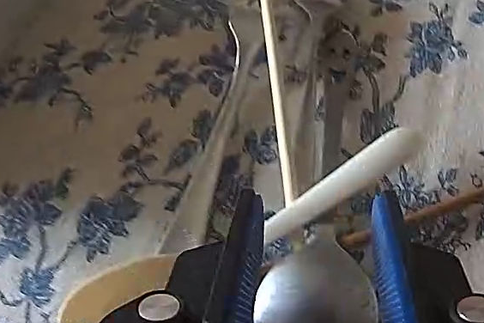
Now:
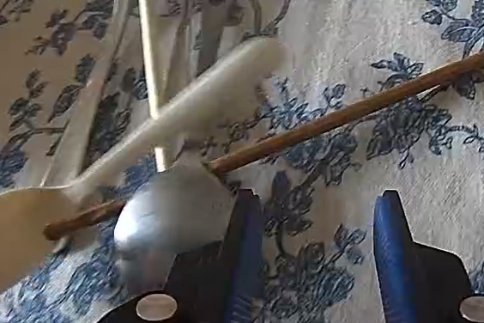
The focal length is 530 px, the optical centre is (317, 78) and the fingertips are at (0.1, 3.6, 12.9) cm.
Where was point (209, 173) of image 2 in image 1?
[342, 249]
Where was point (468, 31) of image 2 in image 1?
out of view
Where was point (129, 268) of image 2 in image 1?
out of view
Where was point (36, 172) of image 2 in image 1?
[153, 224]
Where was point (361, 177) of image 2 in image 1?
[471, 255]
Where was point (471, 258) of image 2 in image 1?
out of view
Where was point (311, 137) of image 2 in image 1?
[431, 218]
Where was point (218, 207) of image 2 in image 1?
[352, 284]
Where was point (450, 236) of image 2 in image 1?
out of view
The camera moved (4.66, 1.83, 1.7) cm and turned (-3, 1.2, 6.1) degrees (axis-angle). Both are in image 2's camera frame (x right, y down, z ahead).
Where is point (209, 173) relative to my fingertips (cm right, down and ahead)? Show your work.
Match in image 1: (342, 249)
Lens distortion: small
Without the rotation = (342, 249) rotated by (3, -1.2, -6.1) degrees = (347, 216)
Parallax in x = 347 - 209 = 138 px
Pixels from centre = 347 - 317 = 30 px
Depth = (focal length × move right - pixels from centre × move ahead) / parallax = (530 × 4.66 - 30 × 1.7) / 138 = (2469.8 - 51) / 138 = 2418.8 / 138 = 17.5 cm
Right of the camera = (x - centre x) × depth / focal length = (209 - 317) × 17.5 / 530 = -3.6 cm
Down from the camera = (y - centre y) × depth / focal length = (173 - 78) × 17.5 / 530 = 3.1 cm
Offset = (right, down, depth) - fingertips = (-3.6, 3.1, 17.5) - (0.1, 3.6, 12.9) = (-3.7, -0.5, 4.6) cm
Would the fingertips close on that exact spot? no
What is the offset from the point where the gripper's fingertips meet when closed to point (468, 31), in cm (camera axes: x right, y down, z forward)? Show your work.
Match in image 1: out of view, so can't triangulate
Depth ≈ 21.1 cm
Right of the camera ≈ 6.2 cm
Down from the camera ≈ -1.9 cm
Offset = (right, down, depth) - fingertips = (6.2, -1.9, 21.1) - (0.1, 3.6, 12.9) = (6.1, -5.5, 8.2) cm
Would the fingertips close on that exact spot? no
